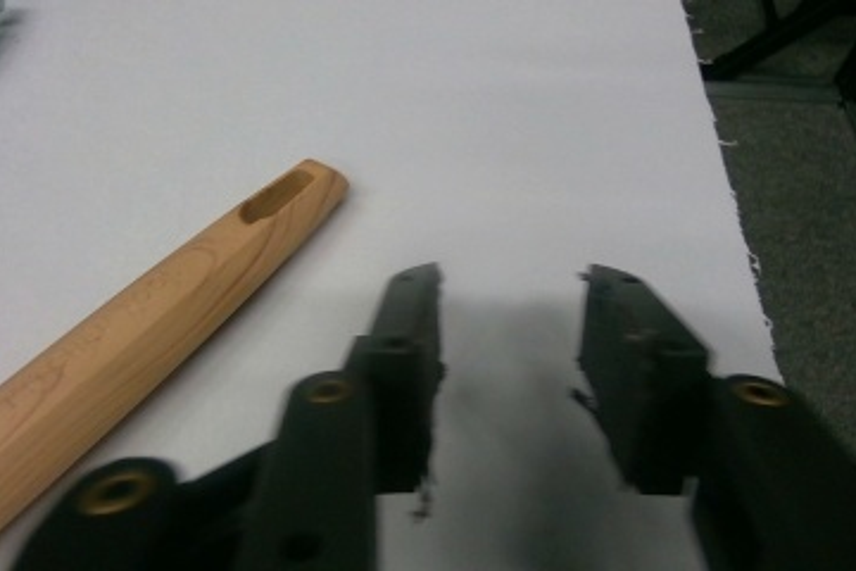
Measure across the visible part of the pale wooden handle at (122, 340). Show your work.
Actual span ≈ 2.0 cm
Edges: (97, 312), (159, 381)
Apparent span = sqrt((159 - 97)^2 + (381 - 312)^2) = 93 px
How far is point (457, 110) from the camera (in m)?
0.171
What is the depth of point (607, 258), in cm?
13.7
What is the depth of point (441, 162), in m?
0.158
